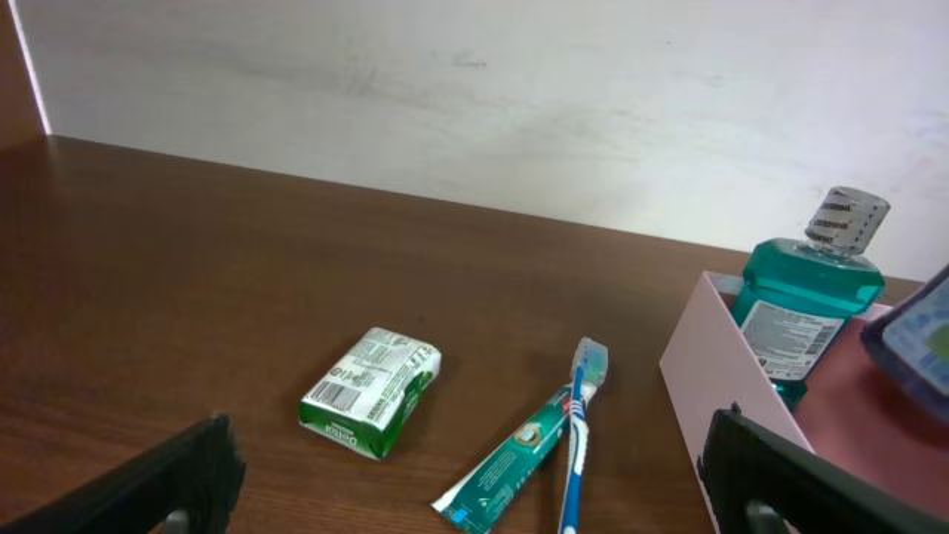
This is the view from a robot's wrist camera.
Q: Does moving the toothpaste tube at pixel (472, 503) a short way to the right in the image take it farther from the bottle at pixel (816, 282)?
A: No.
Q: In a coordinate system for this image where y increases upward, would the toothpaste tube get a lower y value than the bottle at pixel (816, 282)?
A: Yes.
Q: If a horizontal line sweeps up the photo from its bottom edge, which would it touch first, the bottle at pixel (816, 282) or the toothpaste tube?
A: The toothpaste tube.
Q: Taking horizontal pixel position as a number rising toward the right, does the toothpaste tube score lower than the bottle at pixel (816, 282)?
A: Yes.
